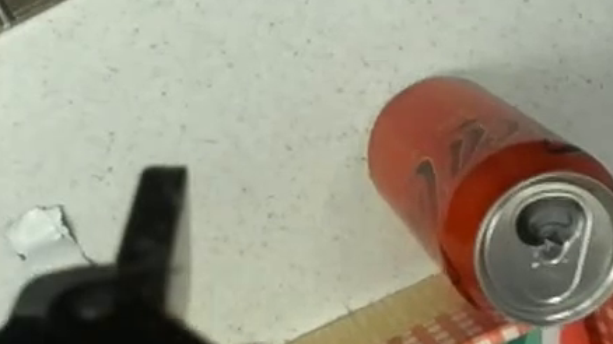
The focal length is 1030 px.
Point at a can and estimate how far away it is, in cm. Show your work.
Position in the image: (507, 200)
Edge pixels: (450, 278), (544, 127)
Span in the image = sqrt((544 - 450)^2 + (278 - 127)^2) = 178 px
Actual span ≈ 6.1 cm
Distance from the camera = focal length * actual span / span in the image = 1030 * 6.1 / 178 = 35.3 cm
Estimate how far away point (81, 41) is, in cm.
42.6
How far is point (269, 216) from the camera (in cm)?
45.5
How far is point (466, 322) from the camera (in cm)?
39.3
